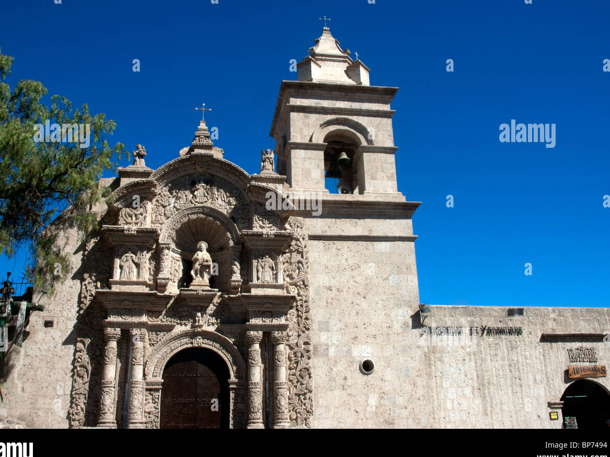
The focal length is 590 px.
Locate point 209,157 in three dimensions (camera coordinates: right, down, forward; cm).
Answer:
(-215, -160, 1311)

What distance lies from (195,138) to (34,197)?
12.4 feet

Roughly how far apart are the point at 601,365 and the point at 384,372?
5452 mm

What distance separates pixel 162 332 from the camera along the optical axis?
39.3ft

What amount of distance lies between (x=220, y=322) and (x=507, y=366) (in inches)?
256

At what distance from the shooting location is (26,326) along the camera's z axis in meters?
11.5

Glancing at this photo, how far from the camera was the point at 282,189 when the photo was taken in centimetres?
1358

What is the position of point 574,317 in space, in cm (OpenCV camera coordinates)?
(647, 214, 1421)

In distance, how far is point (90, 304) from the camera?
11893mm

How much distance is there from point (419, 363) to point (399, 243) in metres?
2.74

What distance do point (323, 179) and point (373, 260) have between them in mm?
2313

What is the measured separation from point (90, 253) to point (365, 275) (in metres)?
6.00

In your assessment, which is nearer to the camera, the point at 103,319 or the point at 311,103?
the point at 103,319

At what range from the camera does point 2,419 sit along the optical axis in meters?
10.9

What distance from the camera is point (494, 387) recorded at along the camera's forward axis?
514 inches

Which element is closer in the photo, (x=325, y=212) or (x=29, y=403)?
(x=29, y=403)

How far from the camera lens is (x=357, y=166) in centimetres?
1483

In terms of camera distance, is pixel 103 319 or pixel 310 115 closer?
pixel 103 319

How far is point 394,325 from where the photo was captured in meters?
12.9

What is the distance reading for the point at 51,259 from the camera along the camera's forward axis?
1155 cm

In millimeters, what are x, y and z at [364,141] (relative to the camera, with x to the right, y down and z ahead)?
(1484, -2163, 14601)
